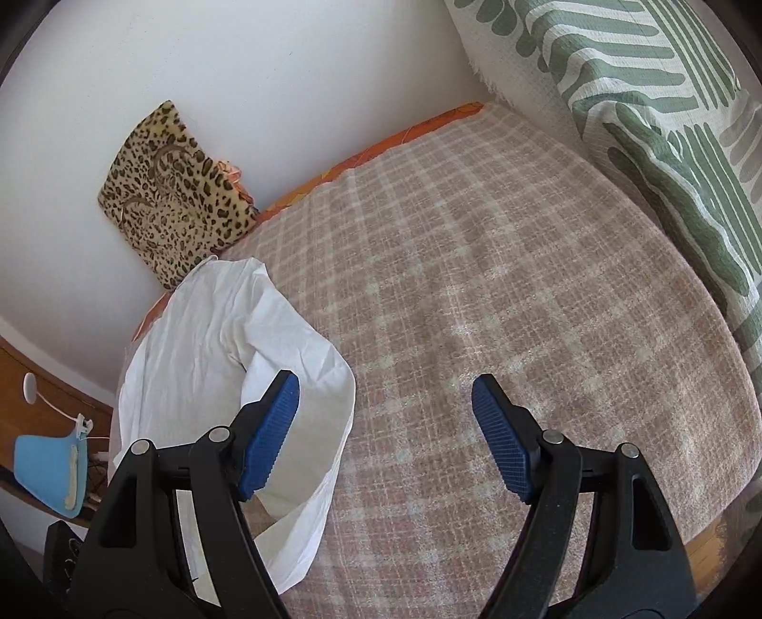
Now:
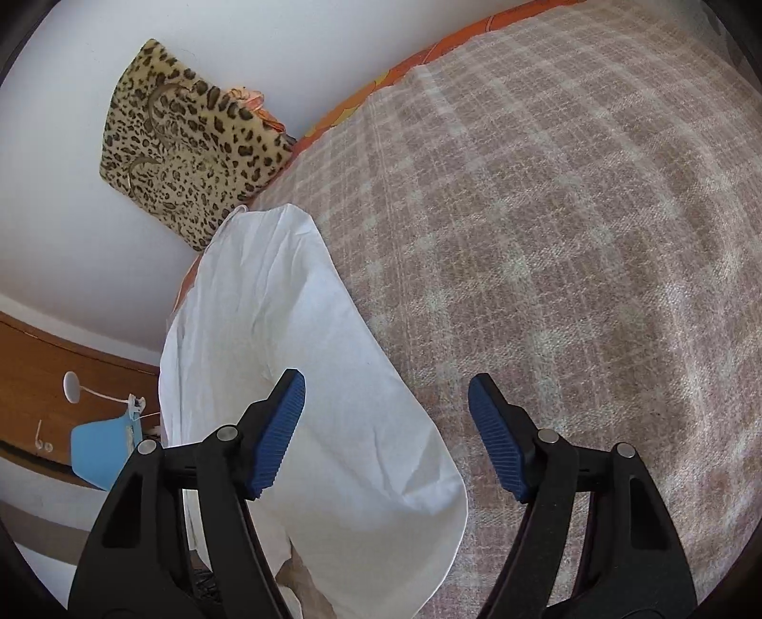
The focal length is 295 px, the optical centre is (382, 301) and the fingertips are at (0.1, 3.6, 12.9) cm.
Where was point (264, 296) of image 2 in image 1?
[228, 320]
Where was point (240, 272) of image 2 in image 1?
[211, 302]
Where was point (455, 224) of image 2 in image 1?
[347, 270]
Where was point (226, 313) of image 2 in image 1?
[195, 334]
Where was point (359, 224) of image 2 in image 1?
[297, 271]
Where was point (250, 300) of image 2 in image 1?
[218, 323]
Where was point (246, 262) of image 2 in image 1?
[217, 295]
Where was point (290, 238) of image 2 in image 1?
[249, 278]
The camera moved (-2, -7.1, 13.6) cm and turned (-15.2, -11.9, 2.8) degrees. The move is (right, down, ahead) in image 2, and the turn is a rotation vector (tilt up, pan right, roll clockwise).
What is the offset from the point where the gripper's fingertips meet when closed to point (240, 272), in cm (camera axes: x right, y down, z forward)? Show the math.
Same point in image 1: (211, 302)
Lens distortion: too large to triangulate
Estimated depth: about 30.6 cm
Right of the camera: about -16.1 cm
Down from the camera: about -3.3 cm
Offset = (right, down, depth) - fingertips = (-16.1, -3.3, 30.6) - (0.1, 3.6, 12.9) = (-16.2, -6.9, 17.7) cm
If I closed now, would that point be between the fingertips? no
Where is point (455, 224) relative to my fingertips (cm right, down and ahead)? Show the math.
Same point in image 1: (347, 270)
Lens distortion: too large to triangulate
Estimated depth: about 16.4 cm
Right of the camera: about 4.3 cm
Down from the camera: about -4.4 cm
Offset = (right, down, depth) - fingertips = (4.3, -4.4, 16.4) - (0.1, 3.6, 12.9) = (4.2, -8.0, 3.5) cm
If I closed now, would that point be between the fingertips? no
